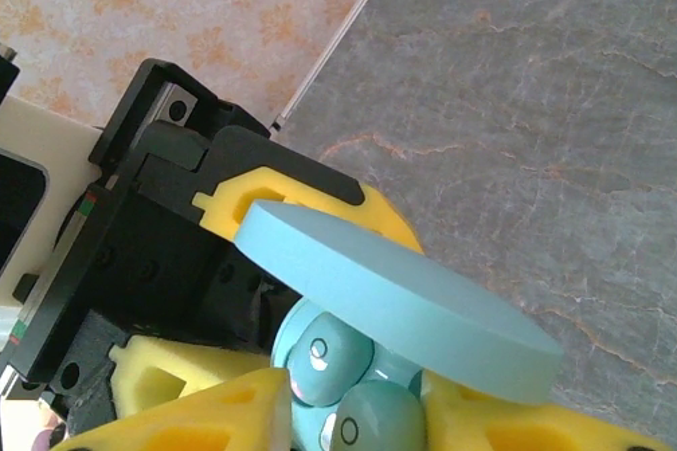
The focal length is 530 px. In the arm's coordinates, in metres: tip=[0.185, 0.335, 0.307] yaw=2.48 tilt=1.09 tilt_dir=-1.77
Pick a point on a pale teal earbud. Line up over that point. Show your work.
Pale teal earbud: at (379, 432)
Where the gripper would land: (358, 391)
Gap right in the picture ≈ 0.009 m
Gap up in the picture ≈ -0.007 m
Picture right, in the arm's axes = (cos(yaw), sin(yaw)) = (cos(2.48), sin(2.48)) = (-0.789, 0.614)
Picture up, in the arm's axes = (-sin(yaw), cos(yaw)) = (-0.614, -0.789)
Move = gap right × picture right + gap up × picture up = 0.009 × (-0.789, 0.614) + (-0.007) × (-0.614, -0.789) = (-0.003, 0.011) m
New position = tip + move = (0.185, 0.335) + (-0.003, 0.011) = (0.182, 0.346) m
Length of the move = √((-0.003)² + 0.011²) = 0.011 m
Already lined up (within 0.02 m)? 0.011 < 0.02, so yes
